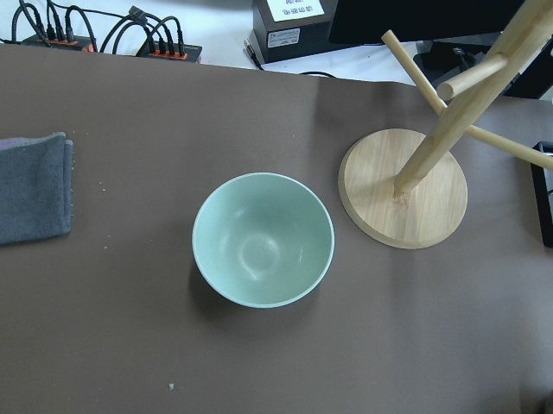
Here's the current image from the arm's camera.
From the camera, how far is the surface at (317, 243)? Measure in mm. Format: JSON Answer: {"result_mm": 392}
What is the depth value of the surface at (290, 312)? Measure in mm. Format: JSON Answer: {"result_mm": 406}
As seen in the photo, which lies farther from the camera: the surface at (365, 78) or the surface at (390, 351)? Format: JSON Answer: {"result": "surface at (365, 78)"}
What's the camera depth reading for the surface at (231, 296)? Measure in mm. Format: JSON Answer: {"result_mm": 354}
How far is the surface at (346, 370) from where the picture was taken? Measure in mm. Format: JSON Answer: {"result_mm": 388}
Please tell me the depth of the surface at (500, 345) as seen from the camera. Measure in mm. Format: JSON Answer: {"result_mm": 406}
